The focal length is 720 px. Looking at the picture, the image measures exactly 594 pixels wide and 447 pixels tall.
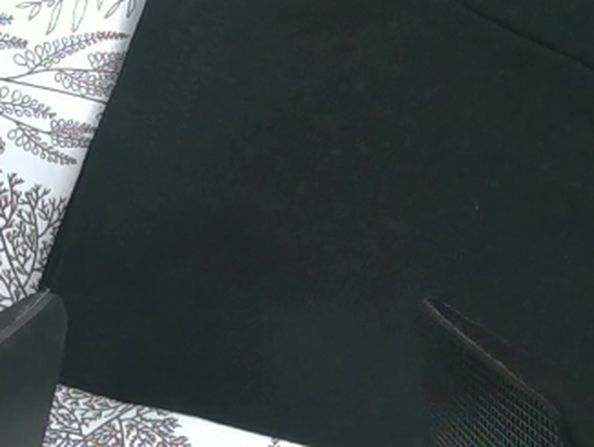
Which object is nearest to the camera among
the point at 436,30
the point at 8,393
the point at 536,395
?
the point at 536,395

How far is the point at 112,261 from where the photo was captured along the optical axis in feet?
0.62

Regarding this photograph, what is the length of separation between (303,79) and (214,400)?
94 millimetres

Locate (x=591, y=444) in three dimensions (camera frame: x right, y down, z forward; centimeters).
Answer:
(3.1, 2.3, 7.7)

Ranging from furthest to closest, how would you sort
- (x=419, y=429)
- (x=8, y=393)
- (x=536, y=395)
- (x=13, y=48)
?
1. (x=419, y=429)
2. (x=13, y=48)
3. (x=8, y=393)
4. (x=536, y=395)

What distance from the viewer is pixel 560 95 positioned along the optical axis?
0.21m

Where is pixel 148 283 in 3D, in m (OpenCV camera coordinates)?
(-0.041, 0.016, 0.192)

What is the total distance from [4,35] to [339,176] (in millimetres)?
95

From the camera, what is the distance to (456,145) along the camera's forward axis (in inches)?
8.21

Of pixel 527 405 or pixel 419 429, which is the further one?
pixel 419 429

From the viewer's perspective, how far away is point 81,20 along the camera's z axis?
176 mm

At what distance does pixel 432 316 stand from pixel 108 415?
0.351ft

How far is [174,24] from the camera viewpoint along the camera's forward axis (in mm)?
180

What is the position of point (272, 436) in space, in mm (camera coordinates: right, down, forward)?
(-8, 63, 212)

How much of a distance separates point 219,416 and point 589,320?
0.12 m

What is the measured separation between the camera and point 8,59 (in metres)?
0.17

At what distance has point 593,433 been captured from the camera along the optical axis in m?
0.08

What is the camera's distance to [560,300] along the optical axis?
0.23m

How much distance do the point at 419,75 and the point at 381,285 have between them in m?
0.06

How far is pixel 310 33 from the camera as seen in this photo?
0.627 feet

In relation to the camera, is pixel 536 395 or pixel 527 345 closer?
pixel 536 395

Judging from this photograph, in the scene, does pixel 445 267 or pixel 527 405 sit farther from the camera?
pixel 445 267

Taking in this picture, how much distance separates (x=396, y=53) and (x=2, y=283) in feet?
0.40
